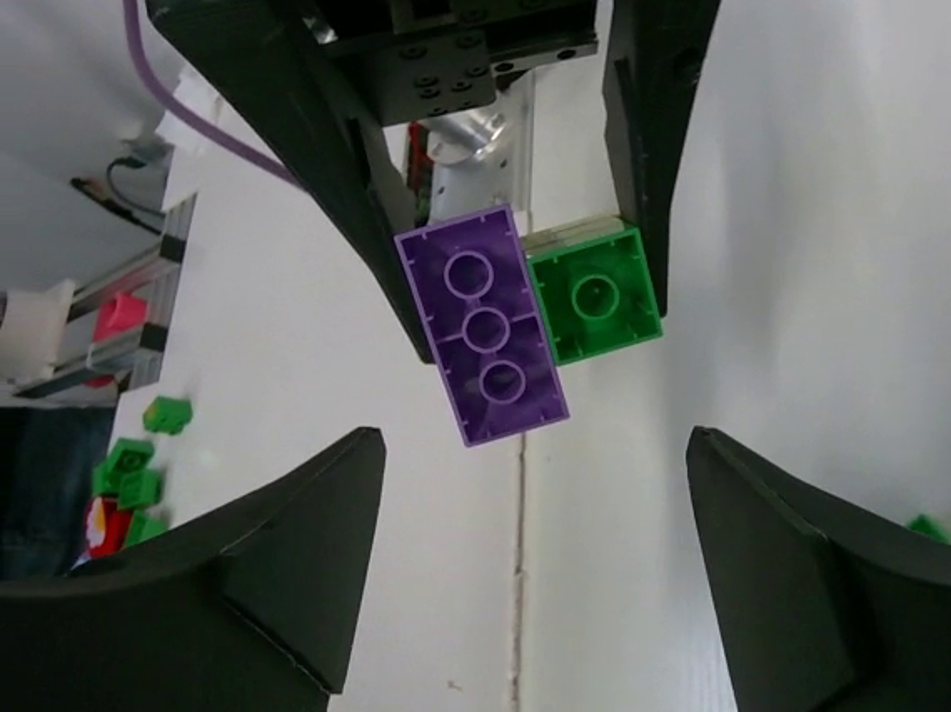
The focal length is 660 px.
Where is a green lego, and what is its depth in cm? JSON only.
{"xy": [591, 277], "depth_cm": 18.1}
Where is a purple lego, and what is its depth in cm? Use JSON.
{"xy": [464, 264], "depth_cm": 18.2}
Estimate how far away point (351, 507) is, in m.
0.124
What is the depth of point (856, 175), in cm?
30.6
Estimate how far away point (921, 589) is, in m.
0.061
